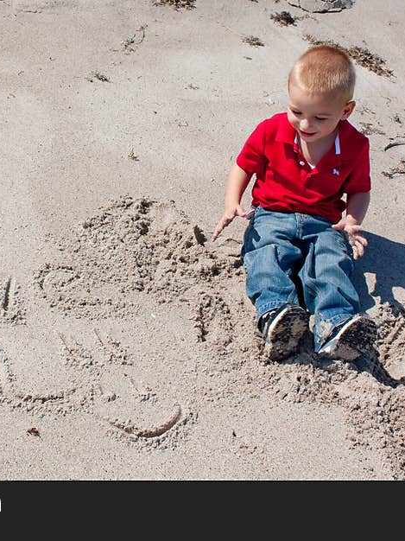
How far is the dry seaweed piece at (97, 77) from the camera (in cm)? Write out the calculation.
Opposite edges: (87, 77), (109, 78)
Real size ≈ 13.2 cm
Size in the image = √((109 - 87)² + (78 - 77)²) = 22 px
Focal length ≈ 710 px
Distance = focal length · real size / size in the image = 710 · 13.2 / 22 = 426.0 cm
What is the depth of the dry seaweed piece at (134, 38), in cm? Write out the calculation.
Opposite edges: (122, 50), (147, 26)
Real size ≈ 22.8 cm
Size in the image = √((147 - 122)² + (50 - 26)²) = 35 px
Distance = focal length · real size / size in the image = 710 · 22.8 / 35 = 462.5 cm
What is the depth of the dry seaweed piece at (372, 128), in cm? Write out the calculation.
Opposite edges: (360, 129), (384, 132)
Real size ≈ 14.3 cm
Size in the image = √((384 - 360)² + (132 - 129)²) = 24 px
Distance = focal length · real size / size in the image = 710 · 14.3 / 24 = 423.0 cm
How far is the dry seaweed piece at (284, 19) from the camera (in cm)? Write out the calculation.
Opposite edges: (270, 15), (296, 21)
Real size ≈ 19.3 cm
Size in the image = √((296 - 270)² + (21 - 15)²) = 27 px
Distance = focal length · real size / size in the image = 710 · 19.3 / 27 = 507.5 cm
